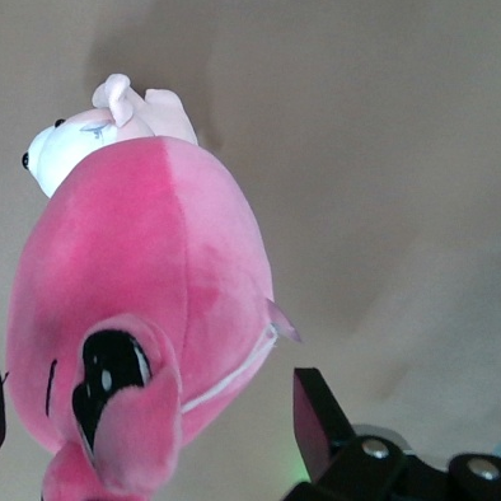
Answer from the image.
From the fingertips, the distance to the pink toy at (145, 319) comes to 37 mm.
